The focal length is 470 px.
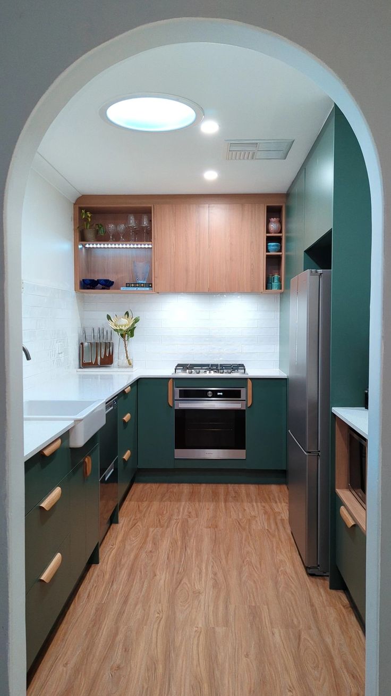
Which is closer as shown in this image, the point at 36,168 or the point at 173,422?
the point at 36,168

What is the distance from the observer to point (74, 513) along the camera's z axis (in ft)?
7.02

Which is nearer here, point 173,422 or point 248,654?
point 248,654

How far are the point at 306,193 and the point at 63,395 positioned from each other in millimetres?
2086

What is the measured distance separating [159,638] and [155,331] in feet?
9.80

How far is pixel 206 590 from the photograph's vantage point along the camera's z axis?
7.82ft

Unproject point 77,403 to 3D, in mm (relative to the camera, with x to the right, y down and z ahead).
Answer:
(-651, 304, 2582)

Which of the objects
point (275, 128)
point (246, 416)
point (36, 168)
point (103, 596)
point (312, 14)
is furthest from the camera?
point (246, 416)

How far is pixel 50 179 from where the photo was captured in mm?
3574

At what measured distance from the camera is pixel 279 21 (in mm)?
1085

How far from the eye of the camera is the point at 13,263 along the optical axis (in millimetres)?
1141

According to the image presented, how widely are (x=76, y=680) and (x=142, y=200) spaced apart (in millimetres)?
3594

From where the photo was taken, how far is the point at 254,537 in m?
3.00

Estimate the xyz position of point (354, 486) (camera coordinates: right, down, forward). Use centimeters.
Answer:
(78, 68, 229)

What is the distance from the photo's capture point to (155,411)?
4008 millimetres

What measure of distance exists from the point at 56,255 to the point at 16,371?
278 centimetres

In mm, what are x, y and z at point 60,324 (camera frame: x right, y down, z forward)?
(-1129, -194, 3912)

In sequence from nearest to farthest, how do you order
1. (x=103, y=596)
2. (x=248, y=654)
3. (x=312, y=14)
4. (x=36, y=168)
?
(x=312, y=14) < (x=248, y=654) < (x=103, y=596) < (x=36, y=168)

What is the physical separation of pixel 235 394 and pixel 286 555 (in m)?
1.49

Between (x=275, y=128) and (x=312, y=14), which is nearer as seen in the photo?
(x=312, y=14)

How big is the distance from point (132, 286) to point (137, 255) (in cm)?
36

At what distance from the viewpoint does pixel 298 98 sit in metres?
2.37

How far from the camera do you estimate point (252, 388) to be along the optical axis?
396 cm
